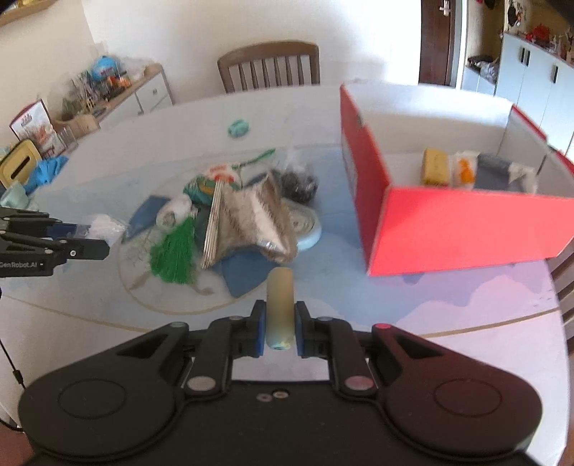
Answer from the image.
Question: Compared with the open red cardboard box located at [448, 229], is the pale yellowish cylinder located at [280, 305] closer to the camera?
Answer: yes

Question: What distance is the spot at [211, 26] from the camera at (centimetres)? A rough figure will do. Digits only.
Answer: 89

Question: Camera-to-spot at [268, 324] range (centimetres)? A rough figure will do. Digits only.
Answer: 13

Question: Determine whether the spot at [423, 76] is positioned at a distance of less than 500 cm from the camera.
Answer: yes

Question: Taking 12 cm as the threshold, is the spot at [505, 290] beyond it from the camera?
Answer: yes

Question: Verify: the spot at [412, 262] has smaller depth from the camera than the spot at [353, 142].
Answer: yes

